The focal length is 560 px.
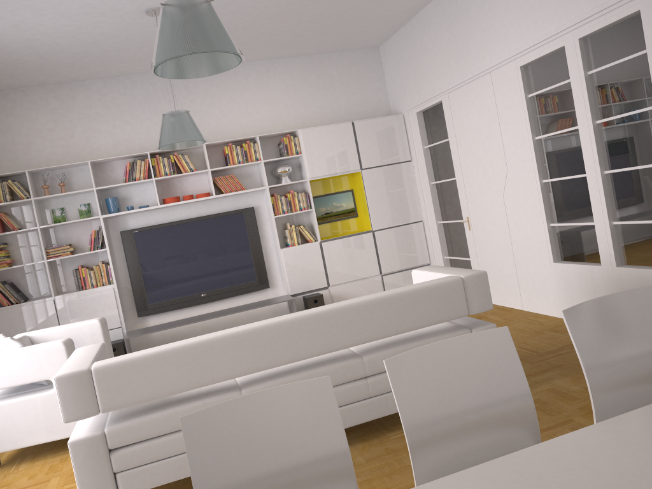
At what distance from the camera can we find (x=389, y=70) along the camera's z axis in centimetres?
780

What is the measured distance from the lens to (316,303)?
6929 mm

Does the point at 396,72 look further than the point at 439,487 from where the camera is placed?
Yes

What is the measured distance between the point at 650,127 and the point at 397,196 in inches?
150

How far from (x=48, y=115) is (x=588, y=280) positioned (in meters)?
6.18

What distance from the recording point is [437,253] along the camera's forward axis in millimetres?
7463

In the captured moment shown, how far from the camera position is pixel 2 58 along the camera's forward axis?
564cm

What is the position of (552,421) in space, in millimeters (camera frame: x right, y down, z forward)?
(1299, 1082, 3230)

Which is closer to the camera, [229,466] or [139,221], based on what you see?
[229,466]

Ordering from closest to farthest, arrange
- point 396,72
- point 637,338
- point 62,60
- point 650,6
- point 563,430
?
1. point 637,338
2. point 563,430
3. point 650,6
4. point 62,60
5. point 396,72

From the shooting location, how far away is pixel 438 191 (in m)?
7.52

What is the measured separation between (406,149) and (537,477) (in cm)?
653

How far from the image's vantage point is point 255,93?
7.46m

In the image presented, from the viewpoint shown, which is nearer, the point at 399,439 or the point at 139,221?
the point at 399,439

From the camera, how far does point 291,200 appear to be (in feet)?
23.8

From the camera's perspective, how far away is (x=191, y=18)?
262cm

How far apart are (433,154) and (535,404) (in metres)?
4.52

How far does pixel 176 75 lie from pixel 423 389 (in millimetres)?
2038

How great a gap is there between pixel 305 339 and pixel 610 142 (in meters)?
2.90

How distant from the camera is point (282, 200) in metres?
7.23

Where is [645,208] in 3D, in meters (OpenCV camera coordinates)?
(2.38, -0.18, 4.20)

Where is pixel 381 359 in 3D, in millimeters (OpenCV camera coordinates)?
(340, 774, 3447)

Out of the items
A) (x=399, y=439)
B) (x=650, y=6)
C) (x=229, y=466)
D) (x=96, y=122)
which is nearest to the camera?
(x=229, y=466)
